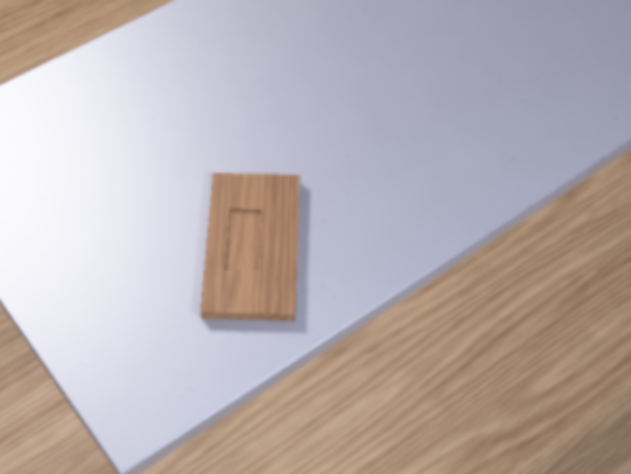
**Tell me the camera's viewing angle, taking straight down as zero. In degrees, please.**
36

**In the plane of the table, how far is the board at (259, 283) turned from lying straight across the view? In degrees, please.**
89

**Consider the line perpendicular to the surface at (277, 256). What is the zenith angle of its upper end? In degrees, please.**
0

